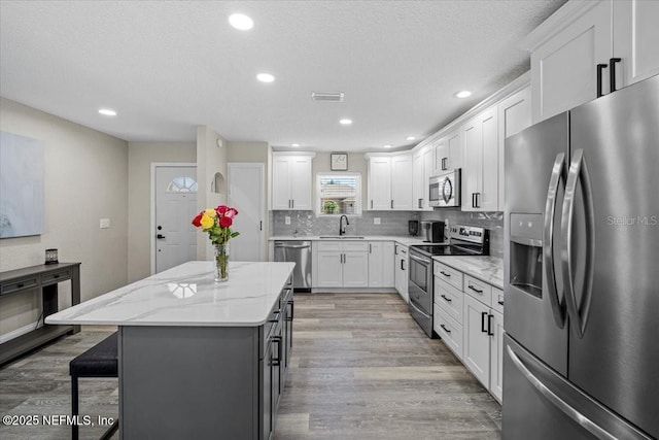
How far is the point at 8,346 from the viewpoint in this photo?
3045 millimetres

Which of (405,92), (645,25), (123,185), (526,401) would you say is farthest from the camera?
(123,185)

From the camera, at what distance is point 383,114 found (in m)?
3.73

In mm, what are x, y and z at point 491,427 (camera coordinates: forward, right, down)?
(2104, 1030, 1314)

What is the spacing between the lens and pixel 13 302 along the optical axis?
3385mm

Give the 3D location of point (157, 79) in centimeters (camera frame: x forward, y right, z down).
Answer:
(281, -146, -119)

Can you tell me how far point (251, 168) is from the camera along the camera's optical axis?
17.6 feet

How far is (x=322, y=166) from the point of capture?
6.12 m

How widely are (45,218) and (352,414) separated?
3959mm

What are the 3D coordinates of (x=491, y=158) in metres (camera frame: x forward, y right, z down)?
(2.84, 1.39, -0.53)

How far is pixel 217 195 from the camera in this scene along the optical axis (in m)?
4.91

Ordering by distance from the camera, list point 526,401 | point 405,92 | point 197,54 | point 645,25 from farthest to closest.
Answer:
point 405,92 → point 197,54 → point 526,401 → point 645,25

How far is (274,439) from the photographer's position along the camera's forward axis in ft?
6.52

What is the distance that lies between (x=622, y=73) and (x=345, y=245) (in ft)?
14.5

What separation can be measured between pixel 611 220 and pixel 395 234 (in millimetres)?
5165

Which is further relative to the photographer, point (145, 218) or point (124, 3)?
point (145, 218)

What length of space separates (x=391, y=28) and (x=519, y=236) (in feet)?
4.57

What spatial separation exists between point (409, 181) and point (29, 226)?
16.6 feet

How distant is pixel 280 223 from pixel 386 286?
2.21 m

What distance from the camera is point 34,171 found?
3570 mm

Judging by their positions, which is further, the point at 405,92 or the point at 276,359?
the point at 405,92

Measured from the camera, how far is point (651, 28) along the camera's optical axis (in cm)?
116
